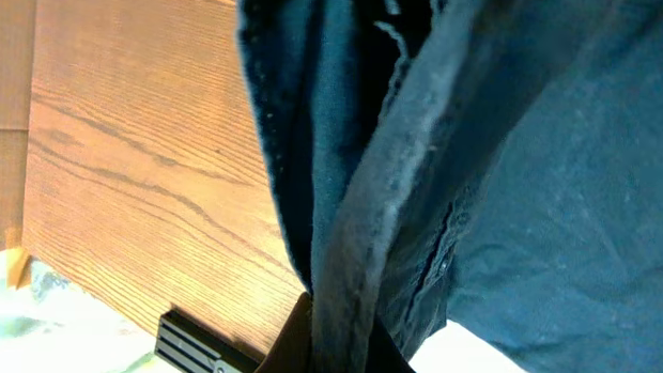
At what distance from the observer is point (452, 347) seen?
1.055 feet

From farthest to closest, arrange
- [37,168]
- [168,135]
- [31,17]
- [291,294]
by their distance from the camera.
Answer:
[37,168]
[31,17]
[168,135]
[291,294]

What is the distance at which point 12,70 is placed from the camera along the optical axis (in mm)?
513

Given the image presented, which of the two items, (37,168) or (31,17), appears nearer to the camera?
(31,17)

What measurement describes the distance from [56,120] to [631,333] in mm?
724

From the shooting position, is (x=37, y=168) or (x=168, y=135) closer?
(x=168, y=135)

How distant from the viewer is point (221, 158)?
1.321ft

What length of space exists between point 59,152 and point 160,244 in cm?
23.6

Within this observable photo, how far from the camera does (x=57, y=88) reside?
0.51 meters

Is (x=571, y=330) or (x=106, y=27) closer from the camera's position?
(x=571, y=330)

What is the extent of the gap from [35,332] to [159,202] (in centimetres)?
52.9

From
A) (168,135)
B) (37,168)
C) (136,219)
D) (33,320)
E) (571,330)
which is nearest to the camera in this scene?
(571,330)

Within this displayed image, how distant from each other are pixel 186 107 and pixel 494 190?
0.35 meters

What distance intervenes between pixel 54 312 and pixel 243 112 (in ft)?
2.23

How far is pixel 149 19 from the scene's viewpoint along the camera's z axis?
0.42 m

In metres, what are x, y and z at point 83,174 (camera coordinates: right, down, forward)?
(-0.362, -0.017, 0.506)

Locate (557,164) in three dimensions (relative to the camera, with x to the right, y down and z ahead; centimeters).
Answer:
(17.8, -1.8, 27.0)

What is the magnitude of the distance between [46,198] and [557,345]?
0.70 metres

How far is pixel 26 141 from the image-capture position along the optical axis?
0.56 metres

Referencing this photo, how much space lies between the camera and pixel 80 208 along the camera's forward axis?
0.52 metres

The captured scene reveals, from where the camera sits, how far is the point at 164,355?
1.484ft

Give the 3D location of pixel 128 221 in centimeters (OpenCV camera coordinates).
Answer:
(-28.0, 4.9, 47.9)

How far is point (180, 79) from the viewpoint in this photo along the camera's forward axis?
0.41 metres
